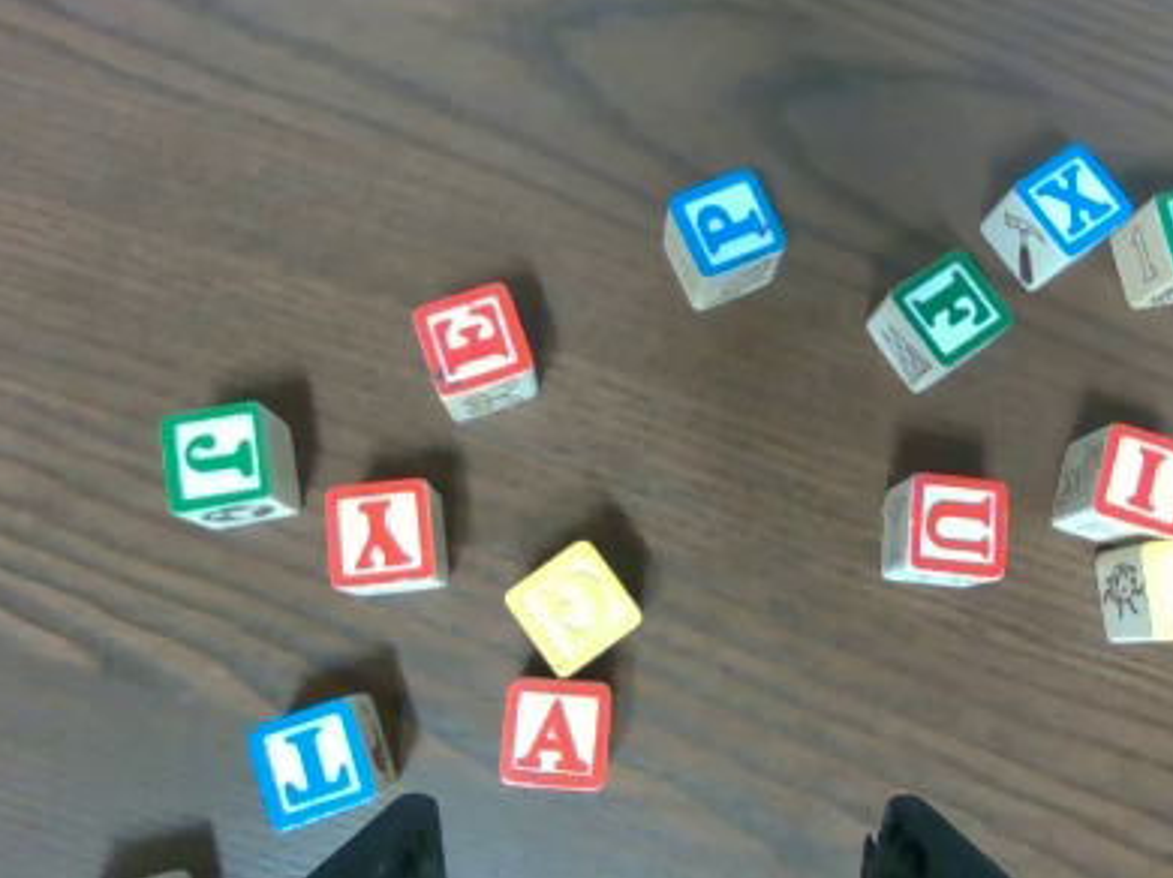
> Reading the photo as a north-up map, which of the yellow cube at <572, 608> or the blue-lettered cube at <1060, 208> would you reach first when walking in from its southern edge?
the yellow cube
> Suppose I flip the picture like a mirror. Where does the yellow cube at <572, 608> land relative to the blue-lettered cube at <1060, 208>: right or left?
right
> A speaker who always confuses left and right asks for 'the right one' of the yellow cube at <572, 608> and the blue-lettered cube at <1060, 208> in this picture. Which do they actually want, the yellow cube at <572, 608> or the blue-lettered cube at <1060, 208>?
the yellow cube
